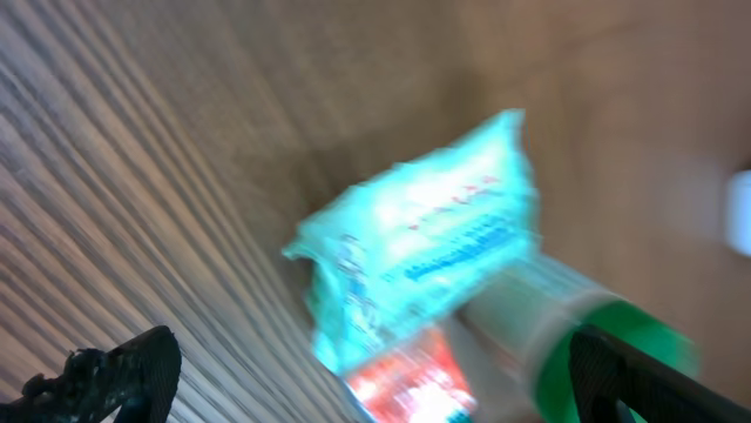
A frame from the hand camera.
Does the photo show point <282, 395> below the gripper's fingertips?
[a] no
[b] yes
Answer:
[b]
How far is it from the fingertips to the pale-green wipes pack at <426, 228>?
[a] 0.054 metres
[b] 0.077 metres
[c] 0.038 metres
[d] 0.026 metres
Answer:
[b]
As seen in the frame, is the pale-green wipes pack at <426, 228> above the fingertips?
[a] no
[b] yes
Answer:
[b]
